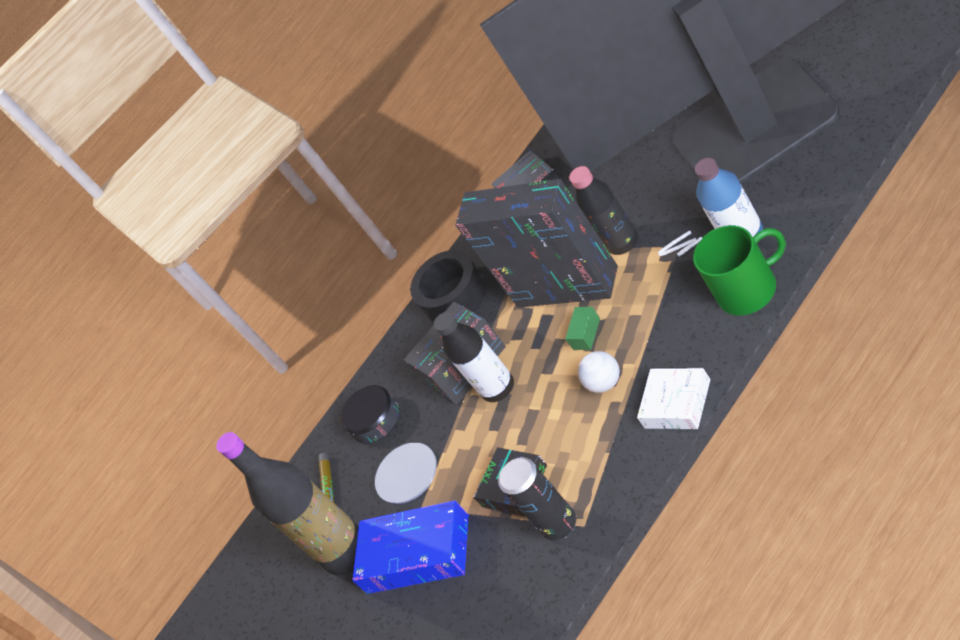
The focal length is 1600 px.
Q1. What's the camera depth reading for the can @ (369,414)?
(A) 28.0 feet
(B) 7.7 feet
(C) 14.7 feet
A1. (B) 7.7 feet

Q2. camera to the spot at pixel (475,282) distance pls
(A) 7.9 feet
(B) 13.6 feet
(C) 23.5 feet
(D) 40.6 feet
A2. (A) 7.9 feet

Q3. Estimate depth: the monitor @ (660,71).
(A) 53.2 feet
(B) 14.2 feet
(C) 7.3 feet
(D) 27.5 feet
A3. (C) 7.3 feet

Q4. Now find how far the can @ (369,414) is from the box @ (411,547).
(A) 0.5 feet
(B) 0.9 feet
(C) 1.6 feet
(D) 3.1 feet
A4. (B) 0.9 feet

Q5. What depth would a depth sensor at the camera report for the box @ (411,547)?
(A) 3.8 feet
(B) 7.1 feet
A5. (B) 7.1 feet

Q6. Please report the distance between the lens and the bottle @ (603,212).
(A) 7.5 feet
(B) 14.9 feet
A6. (A) 7.5 feet

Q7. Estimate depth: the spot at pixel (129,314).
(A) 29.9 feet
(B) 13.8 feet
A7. (B) 13.8 feet

